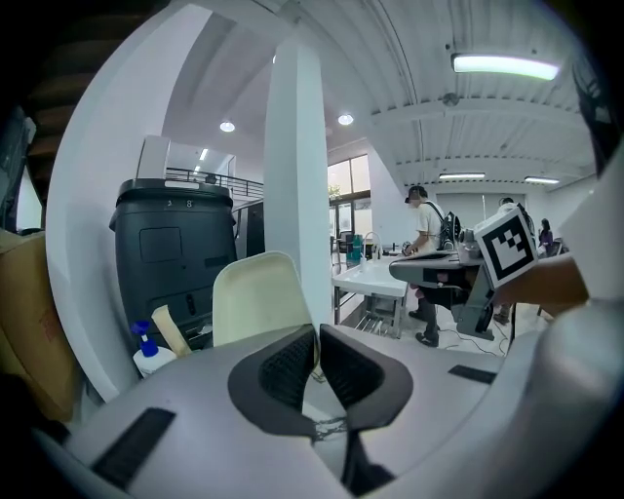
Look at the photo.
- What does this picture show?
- It shows a wide-angle view past a gripper's jaws into a bright, white-walled indoor workspace with a large dark bin, a cream chair and a few people in the background.
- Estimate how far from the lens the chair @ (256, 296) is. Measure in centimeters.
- 13 cm.
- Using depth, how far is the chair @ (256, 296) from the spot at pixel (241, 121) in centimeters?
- 566 cm.
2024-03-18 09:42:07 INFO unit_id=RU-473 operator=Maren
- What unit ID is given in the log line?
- RU-473
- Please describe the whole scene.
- The gripper's dark jaws are in the foreground, with a large dark bin, a pale chair and a white pillar beyond them. On the right, a person in a cap stands near a white table, and other people are further back. The room has white walls, ceiling lights and a tall window.
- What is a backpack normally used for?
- It is used for carrying belongings on a person's back.
